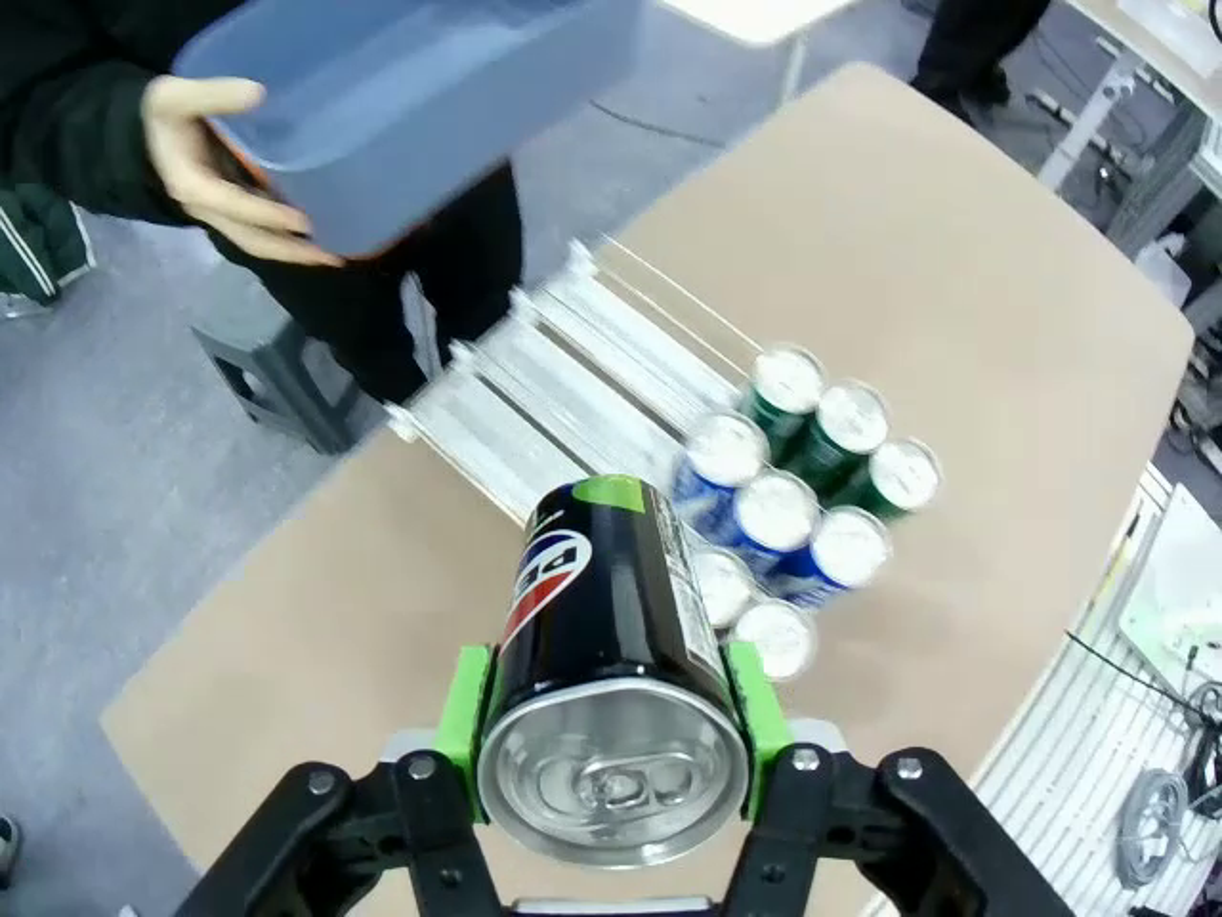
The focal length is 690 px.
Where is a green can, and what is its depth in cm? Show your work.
Position in the image: (787, 377)
Opposite edges: (750, 380), (808, 418)
Apparent span = √((808 - 750)² + (418 - 380)²) = 69 px
Physical span ≈ 4.8 cm
Depth = focal length × physical span / apparent span = 690 × 4.8 / 69 = 48.0 cm
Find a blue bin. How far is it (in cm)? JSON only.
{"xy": [371, 134], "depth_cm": 31.6}
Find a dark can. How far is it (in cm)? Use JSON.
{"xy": [613, 755], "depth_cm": 11.0}
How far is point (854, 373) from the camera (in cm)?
61.7
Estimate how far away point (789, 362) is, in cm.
46.5
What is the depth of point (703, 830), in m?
0.11
